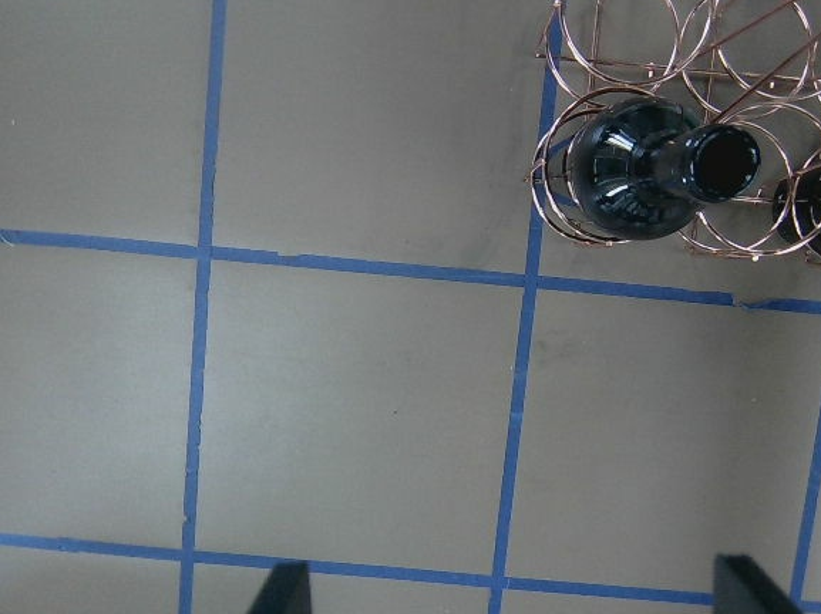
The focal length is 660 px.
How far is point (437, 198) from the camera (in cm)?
48.8
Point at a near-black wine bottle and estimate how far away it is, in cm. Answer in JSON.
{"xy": [643, 162], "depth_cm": 29.5}
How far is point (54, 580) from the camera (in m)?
0.522
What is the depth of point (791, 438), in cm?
51.3
